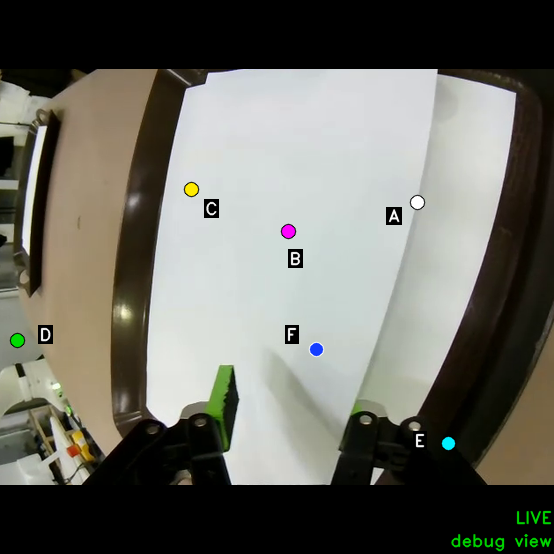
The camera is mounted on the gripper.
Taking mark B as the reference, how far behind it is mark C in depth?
2.2 inches.

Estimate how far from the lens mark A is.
5.2 inches.

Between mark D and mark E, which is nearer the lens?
Mark E.

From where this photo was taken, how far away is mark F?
6.1 inches.

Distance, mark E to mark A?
4.0 inches.

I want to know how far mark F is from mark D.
191.0 inches.

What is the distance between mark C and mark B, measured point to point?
3.8 inches.

